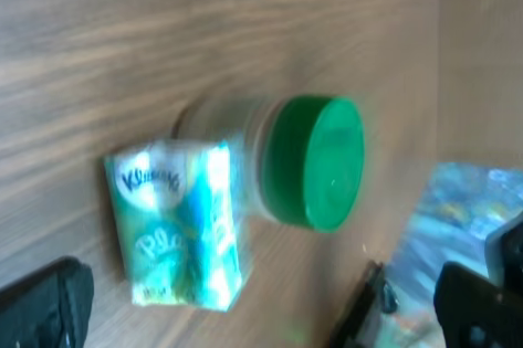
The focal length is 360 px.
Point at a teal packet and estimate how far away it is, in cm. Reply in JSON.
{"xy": [168, 177], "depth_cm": 14.9}
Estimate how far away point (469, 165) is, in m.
0.764
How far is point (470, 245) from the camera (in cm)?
86.9
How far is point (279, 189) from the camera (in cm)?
15.6
